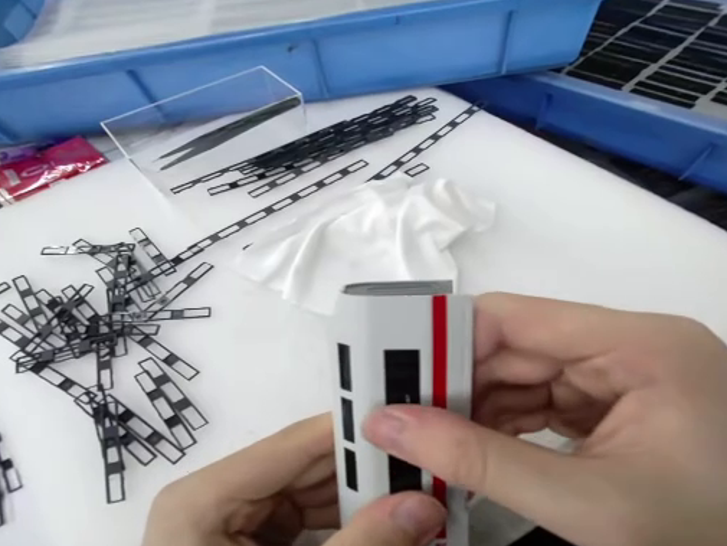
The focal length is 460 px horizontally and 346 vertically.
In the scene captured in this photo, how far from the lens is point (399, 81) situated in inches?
14.39

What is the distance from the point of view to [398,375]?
4.93 inches

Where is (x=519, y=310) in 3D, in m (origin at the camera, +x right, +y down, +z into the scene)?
(0.040, 0.013, 0.120)

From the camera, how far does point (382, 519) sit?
125 mm

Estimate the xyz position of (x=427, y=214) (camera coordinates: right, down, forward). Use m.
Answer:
(0.036, -0.044, 0.266)

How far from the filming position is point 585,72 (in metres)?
0.500

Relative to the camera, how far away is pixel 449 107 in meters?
0.361

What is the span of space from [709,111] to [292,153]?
39.9 cm

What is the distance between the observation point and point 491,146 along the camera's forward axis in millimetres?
336

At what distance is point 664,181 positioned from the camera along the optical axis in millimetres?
439

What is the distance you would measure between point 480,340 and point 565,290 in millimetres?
157

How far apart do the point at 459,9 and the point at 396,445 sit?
1.134ft

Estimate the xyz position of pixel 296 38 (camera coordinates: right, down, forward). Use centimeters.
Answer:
(-4.6, -21.0, 32.1)

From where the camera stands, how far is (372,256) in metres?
0.279

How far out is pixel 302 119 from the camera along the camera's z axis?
14.03 inches

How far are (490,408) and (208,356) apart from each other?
6.35 inches

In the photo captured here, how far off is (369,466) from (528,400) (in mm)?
56
